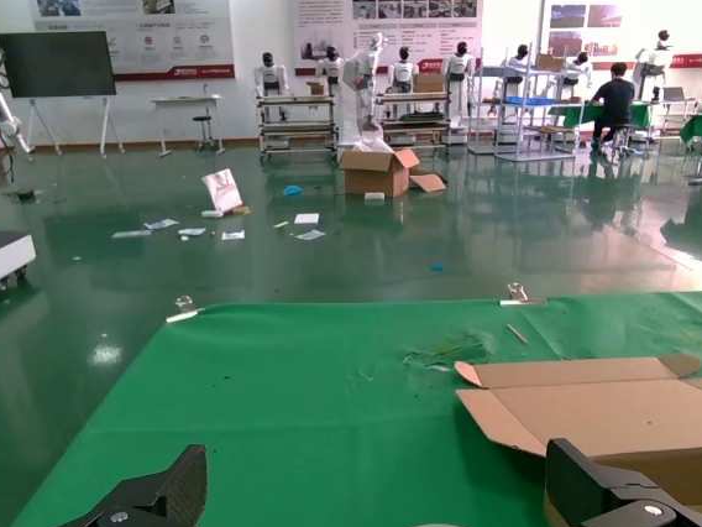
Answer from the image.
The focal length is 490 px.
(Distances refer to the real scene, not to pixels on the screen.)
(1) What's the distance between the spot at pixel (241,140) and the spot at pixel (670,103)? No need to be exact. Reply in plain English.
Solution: Taking depth into account, the spot at pixel (241,140) and the spot at pixel (670,103) are 5.2 m apart.
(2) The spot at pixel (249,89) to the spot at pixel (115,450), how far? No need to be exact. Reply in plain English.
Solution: The actual distance between the spot at pixel (249,89) and the spot at pixel (115,450) is close to 6.0 m.
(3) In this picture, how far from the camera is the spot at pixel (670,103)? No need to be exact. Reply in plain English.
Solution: In camera coordinates, the spot at pixel (670,103) has a depth of 5.4 m.
